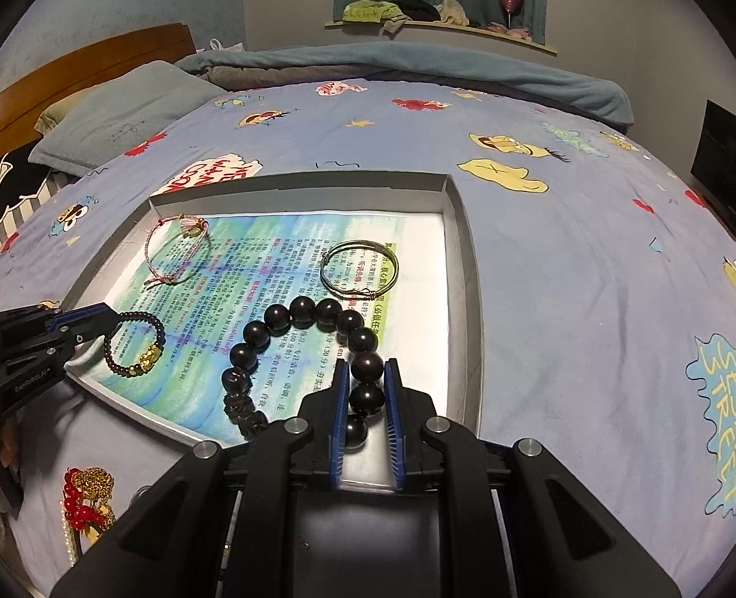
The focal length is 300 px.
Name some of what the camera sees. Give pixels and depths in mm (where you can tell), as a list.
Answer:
- pillow [123, 113]
- shallow grey tray [464, 271]: 144 mm
- thin metal bangle [361, 269]
- pink cord bracelet [176, 257]
- big dark bead bracelet [296, 358]
- gold charm [149, 357]: 146 mm

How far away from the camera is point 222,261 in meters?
0.201

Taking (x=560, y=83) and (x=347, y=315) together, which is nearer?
(x=347, y=315)

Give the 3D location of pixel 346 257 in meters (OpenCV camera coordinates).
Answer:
(-0.014, -0.027, 0.192)

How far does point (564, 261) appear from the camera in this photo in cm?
18.2

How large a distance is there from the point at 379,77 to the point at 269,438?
1.088 m

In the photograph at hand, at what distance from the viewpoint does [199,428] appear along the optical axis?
4.67 inches

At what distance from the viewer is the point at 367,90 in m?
0.663

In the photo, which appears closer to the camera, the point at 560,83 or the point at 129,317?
the point at 129,317

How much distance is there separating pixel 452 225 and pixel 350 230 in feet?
0.242

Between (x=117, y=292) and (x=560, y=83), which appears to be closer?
(x=117, y=292)

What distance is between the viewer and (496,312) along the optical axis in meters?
0.157

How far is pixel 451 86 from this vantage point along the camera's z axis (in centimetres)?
77.1

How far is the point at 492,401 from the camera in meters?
0.122

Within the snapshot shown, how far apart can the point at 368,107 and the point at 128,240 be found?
0.511 metres

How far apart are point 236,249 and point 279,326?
9.4cm

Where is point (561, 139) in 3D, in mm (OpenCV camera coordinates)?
(372, -305, 415)

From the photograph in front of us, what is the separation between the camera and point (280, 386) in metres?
0.135
